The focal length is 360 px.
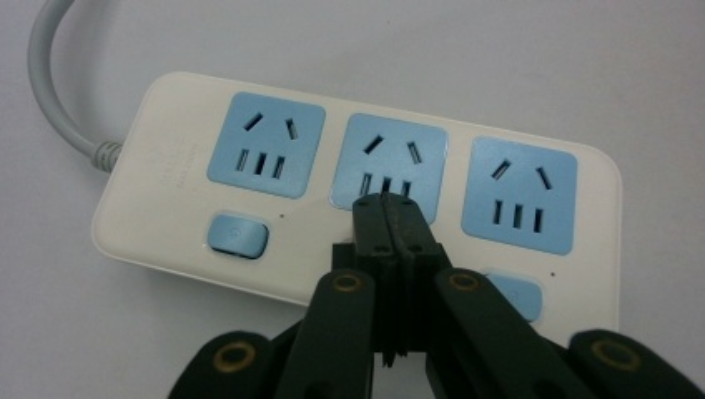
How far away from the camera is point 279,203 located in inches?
4.60

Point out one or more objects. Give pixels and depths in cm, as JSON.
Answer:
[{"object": "power strip", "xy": [165, 167], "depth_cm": 12.2}]

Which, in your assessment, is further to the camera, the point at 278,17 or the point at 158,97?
the point at 278,17

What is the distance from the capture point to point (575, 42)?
16.5 cm

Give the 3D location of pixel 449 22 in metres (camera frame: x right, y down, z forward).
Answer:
(0.046, -0.084, 0.171)

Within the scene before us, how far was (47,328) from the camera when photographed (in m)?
0.138

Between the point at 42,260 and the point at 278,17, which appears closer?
the point at 42,260

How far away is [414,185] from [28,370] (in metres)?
0.157

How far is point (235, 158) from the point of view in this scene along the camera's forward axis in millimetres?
121

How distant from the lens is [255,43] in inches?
6.72

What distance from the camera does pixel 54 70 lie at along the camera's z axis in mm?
170

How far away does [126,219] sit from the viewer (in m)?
0.117

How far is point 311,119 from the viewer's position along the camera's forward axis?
0.125m

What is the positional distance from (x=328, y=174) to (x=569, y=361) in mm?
83

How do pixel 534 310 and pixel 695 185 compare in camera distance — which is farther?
pixel 695 185

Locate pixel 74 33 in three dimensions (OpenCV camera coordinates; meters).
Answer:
(-0.137, -0.081, 0.176)

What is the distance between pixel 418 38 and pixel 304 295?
128mm
